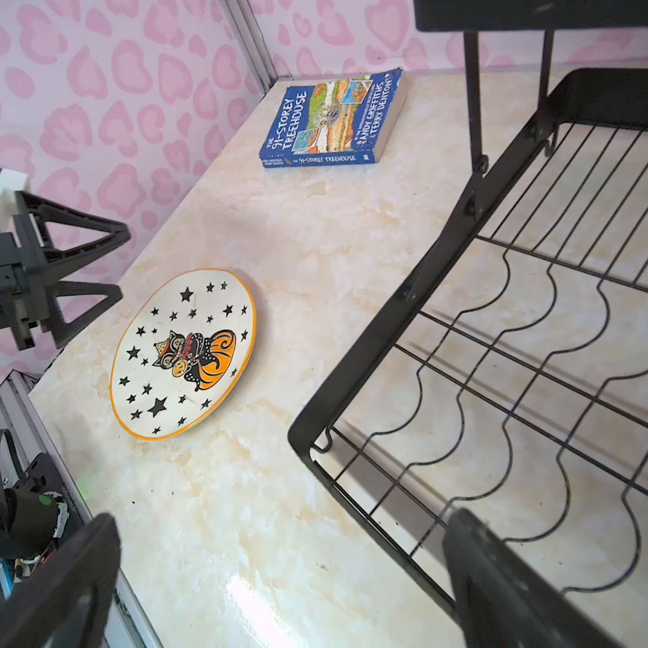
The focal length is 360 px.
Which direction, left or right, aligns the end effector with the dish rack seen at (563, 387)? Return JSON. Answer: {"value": "right"}
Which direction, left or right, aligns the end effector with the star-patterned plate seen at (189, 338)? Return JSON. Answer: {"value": "left"}
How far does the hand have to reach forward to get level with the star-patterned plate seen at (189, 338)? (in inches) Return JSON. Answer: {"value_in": 14.2}
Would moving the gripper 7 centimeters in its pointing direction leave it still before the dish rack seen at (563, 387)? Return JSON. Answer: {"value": true}
